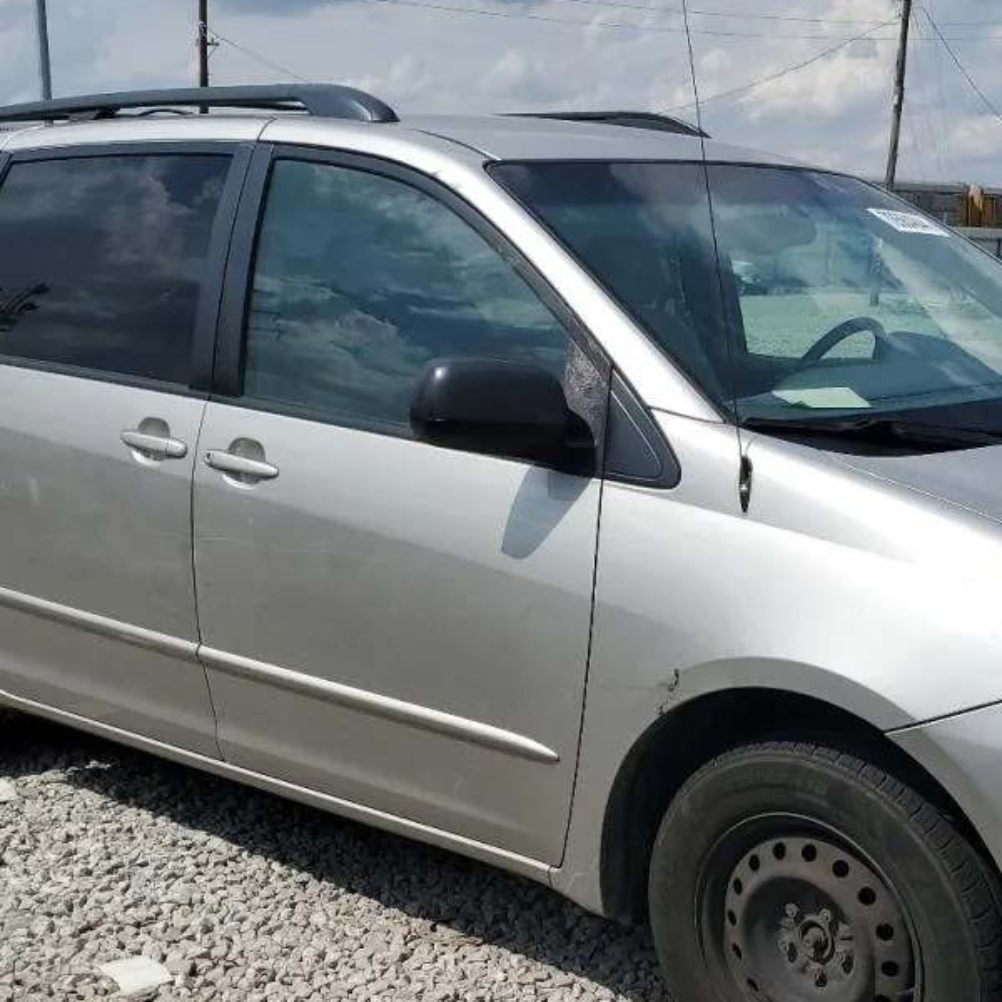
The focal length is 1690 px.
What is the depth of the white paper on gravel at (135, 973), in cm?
406.2
